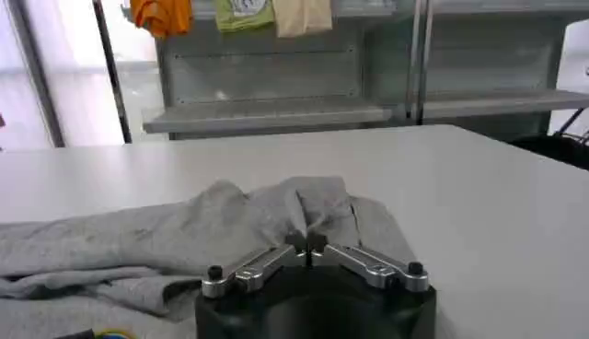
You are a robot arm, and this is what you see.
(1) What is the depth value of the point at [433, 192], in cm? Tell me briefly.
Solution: About 32.3 centimetres.
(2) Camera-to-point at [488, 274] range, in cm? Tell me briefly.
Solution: About 20.1 centimetres.
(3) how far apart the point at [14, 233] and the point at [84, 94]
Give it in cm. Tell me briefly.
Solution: Approximately 165.6 centimetres.
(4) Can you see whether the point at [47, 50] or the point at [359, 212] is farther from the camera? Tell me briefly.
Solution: The point at [47, 50].
